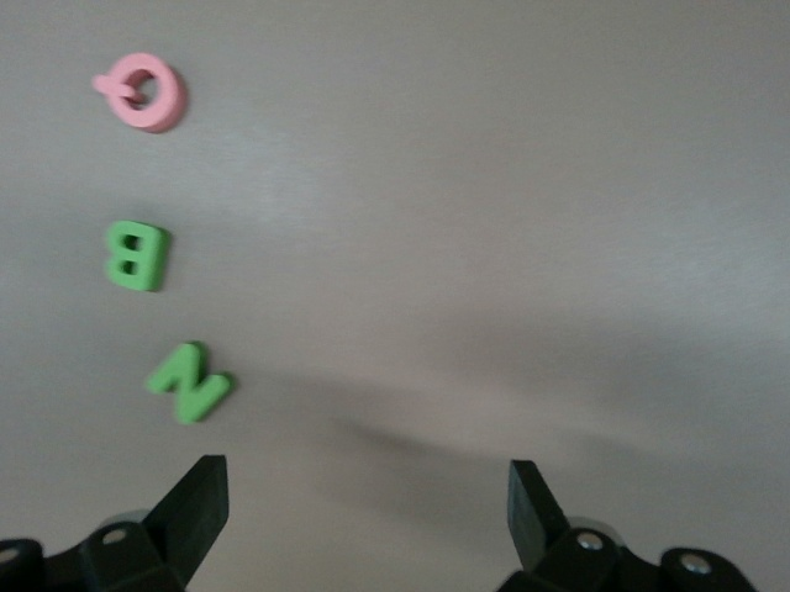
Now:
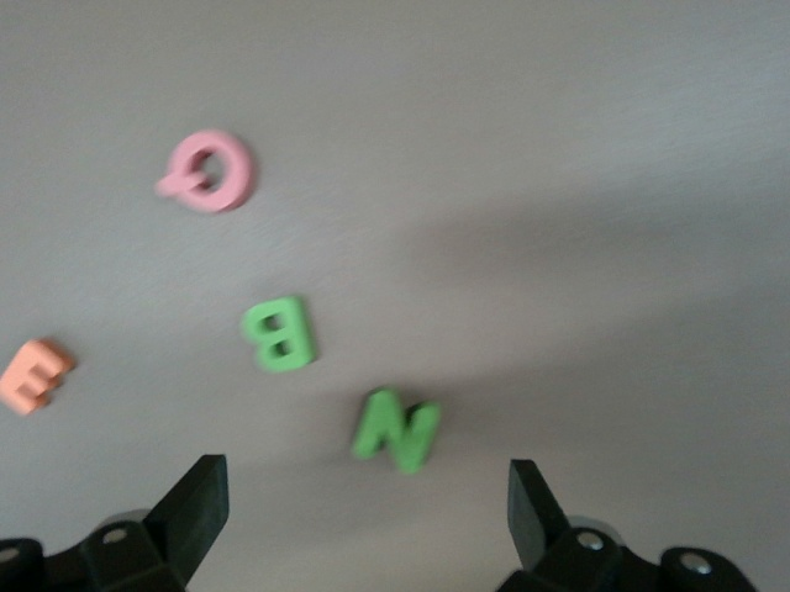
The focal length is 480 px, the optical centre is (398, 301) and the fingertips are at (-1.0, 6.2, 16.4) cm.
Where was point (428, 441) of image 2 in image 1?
[209, 404]
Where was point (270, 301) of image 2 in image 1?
[140, 224]
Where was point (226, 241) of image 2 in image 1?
[131, 155]
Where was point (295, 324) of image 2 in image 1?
[150, 254]
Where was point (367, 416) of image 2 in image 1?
[169, 359]
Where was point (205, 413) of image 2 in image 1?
[43, 289]
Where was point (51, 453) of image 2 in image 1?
out of view
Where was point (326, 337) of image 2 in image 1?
[173, 276]
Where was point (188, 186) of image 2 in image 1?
[119, 93]
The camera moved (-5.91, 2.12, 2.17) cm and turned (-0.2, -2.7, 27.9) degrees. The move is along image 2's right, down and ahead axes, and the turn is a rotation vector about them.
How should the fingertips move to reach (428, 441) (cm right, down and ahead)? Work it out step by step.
Match in image 1: (209, 404)
Lens distortion: small
Corrected for the turn = (209, 404) rotated by (0.2, 2.7, -27.9) degrees = (302, 471)
Disparity in x = 302 - 428 = -126 px
Pixels from centre = 302 - 398 = -96 px
Depth = (focal length * move right - pixels from centre * move ahead) / disparity = (480 * (-5.91) - (-96) * 2.17) / (-126) = (-2836.8 - (-208.32)) / (-126) = -2628.48 / (-126) = 20.9 cm
Right of the camera = (x - centre x) * depth / focal length = (428 - 398) * 20.9 / 480 = 1.3 cm
Down from the camera = (y - centre y) * depth / focal length = (441 - 301) * 20.9 / 480 = 6.1 cm
From the fingertips = (right, down, depth) - fingertips = (1.3, 6.1, 20.9) - (-1.0, 6.2, 16.4) = (2.3, -0.1, 4.5) cm
Between the fingers? no
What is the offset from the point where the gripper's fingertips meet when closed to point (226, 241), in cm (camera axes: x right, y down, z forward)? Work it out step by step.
Match in image 1: (131, 155)
Lens distortion: small
Corrected for the turn = (131, 155) rotated by (0.2, 2.7, -27.9) degrees = (123, 290)
Disparity in x = 123 - 226 = -103 px
Pixels from centre = 123 - 398 = -275 px
Depth = (focal length * move right - pixels from centre * move ahead) / disparity = (480 * (-5.91) - (-275) * 2.17) / (-103) = (-2836.8 - (-596.75)) / (-103) = -2240.05 / (-103) = 21.7 cm
Right of the camera = (x - centre x) * depth / focal length = (226 - 398) * 21.7 / 480 = -7.8 cm
Down from the camera = (y - centre y) * depth / focal length = (241 - 301) * 21.7 / 480 = -2.7 cm
From the fingertips = (right, down, depth) - fingertips = (-7.8, -2.7, 21.7) - (-1.0, 6.2, 16.4) = (-6.8, -8.9, 5.3) cm
Between the fingers? no
